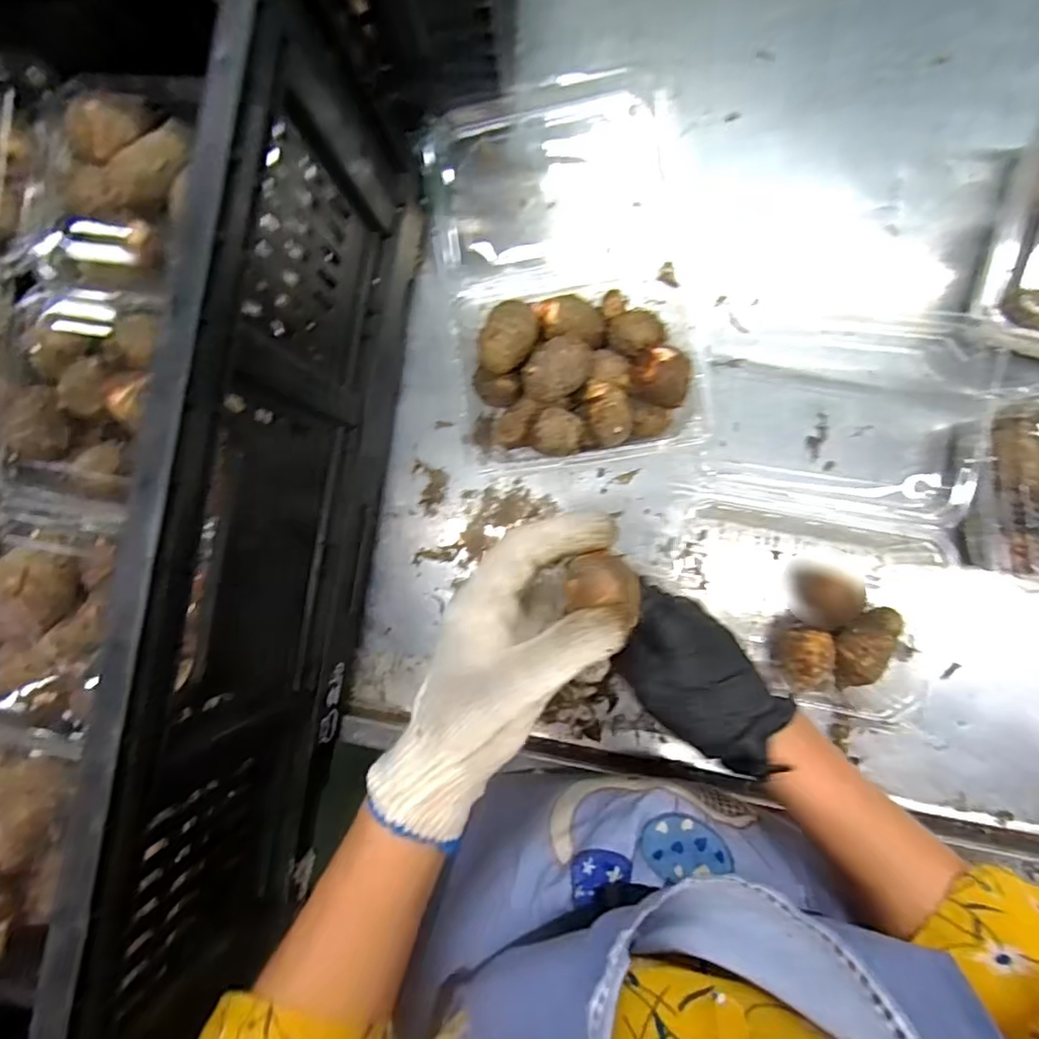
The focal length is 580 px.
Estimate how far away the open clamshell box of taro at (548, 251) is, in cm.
41.5
